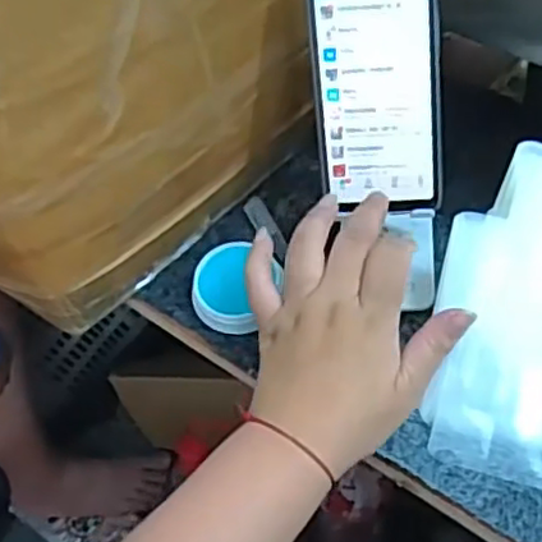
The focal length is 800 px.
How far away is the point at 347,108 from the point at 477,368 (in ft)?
0.592

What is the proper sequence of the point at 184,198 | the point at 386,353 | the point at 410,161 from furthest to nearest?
the point at 184,198 > the point at 410,161 > the point at 386,353

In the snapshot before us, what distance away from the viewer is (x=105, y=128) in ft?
1.566

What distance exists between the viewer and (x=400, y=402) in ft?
1.441

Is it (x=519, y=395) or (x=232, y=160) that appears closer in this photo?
(x=519, y=395)

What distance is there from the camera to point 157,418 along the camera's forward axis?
1068 millimetres

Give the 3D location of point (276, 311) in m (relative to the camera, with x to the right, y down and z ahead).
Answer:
(0.004, 0.024, 0.471)

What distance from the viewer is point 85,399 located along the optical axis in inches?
49.24

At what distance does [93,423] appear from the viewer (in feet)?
4.156

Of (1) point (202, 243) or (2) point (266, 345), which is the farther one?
(1) point (202, 243)

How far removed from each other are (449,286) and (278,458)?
0.500 ft

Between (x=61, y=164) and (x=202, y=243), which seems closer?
(x=61, y=164)

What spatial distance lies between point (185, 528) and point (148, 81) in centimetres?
25.2

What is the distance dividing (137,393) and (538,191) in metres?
0.694

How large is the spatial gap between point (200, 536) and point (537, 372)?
0.218 m

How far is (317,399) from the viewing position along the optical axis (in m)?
0.437

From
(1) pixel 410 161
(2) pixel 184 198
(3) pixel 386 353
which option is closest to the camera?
(3) pixel 386 353

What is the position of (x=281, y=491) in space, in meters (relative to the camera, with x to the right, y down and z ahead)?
(0.006, 0.115, 0.415)

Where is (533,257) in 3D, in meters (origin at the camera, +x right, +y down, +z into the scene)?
(0.162, -0.008, 0.478)

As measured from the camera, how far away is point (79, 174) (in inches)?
18.93

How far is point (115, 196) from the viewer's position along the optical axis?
0.509 meters

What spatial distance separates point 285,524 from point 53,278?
0.221 metres

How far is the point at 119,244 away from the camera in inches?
21.05
